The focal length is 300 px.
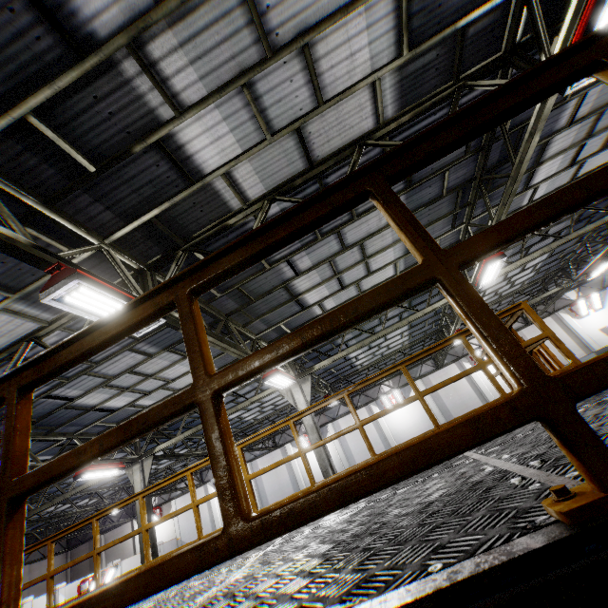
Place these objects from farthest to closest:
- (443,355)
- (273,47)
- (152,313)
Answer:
(443,355), (273,47), (152,313)

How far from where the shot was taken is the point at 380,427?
2411 centimetres

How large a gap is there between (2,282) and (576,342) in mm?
30625

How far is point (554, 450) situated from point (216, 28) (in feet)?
16.4

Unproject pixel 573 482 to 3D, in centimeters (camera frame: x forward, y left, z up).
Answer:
(102, -90, -60)

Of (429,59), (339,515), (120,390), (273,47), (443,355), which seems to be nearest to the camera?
(339,515)

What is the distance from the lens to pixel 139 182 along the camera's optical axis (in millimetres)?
4672

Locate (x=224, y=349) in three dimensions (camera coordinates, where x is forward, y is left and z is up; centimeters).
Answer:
(762, 199, -113)

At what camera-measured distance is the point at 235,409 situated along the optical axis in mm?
12398

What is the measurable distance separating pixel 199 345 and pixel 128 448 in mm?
14663

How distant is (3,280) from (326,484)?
6715 millimetres

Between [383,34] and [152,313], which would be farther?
[383,34]

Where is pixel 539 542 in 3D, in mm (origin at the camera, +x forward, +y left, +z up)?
(744, -575, -584)

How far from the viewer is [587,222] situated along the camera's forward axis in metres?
13.3

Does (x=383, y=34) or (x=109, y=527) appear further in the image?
(x=109, y=527)

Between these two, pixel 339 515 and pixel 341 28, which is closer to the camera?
pixel 339 515

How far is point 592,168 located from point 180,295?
13519 millimetres

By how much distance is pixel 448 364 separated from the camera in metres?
24.5

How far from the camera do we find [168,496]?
27.6m

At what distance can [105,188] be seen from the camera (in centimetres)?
455

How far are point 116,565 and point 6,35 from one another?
26.9 meters

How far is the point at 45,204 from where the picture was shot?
14.2ft

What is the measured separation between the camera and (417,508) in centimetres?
163
